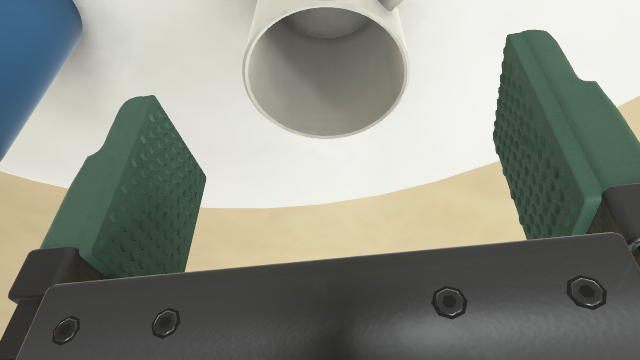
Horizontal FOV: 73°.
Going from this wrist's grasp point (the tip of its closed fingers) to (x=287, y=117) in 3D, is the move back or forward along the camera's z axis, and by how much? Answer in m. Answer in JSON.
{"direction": "forward", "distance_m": 0.138}

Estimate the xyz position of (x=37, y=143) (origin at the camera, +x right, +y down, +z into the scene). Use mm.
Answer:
(-278, -36, 429)

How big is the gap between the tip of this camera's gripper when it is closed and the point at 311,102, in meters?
0.16

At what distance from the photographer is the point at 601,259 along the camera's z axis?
0.06 m

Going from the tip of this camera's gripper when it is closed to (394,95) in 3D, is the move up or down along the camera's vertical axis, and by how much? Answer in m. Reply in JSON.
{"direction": "up", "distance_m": 0.030}

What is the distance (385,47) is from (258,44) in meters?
0.08

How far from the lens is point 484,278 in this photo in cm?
6.2

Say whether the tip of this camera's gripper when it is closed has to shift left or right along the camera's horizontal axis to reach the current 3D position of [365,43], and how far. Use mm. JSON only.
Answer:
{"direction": "right", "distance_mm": 29}

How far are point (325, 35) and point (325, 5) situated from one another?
13.3 centimetres

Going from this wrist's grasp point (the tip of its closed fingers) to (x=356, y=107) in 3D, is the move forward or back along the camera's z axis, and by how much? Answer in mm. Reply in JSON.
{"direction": "forward", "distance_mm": 147}

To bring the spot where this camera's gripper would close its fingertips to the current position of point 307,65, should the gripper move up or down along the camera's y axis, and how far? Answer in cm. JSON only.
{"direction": "up", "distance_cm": 6.2}

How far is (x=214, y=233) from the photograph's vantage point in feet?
6.14

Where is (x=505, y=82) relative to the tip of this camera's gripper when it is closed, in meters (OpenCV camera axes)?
(0.044, -0.006, -0.019)

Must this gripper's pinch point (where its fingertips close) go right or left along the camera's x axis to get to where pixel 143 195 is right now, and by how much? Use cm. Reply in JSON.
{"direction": "left", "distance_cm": 4.9}

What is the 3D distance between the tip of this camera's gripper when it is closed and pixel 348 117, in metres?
0.15

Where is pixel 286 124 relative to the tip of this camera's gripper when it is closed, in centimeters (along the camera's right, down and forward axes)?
(-2.4, -1.5, 13.4)

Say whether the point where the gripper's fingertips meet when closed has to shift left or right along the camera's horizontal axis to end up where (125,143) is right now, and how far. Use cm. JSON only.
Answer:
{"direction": "left", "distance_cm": 5.3}

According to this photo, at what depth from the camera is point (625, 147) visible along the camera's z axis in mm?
79

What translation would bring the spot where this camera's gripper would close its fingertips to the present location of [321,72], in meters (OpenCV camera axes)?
(-0.002, -0.057, 0.176)

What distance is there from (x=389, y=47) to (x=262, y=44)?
8.0 centimetres
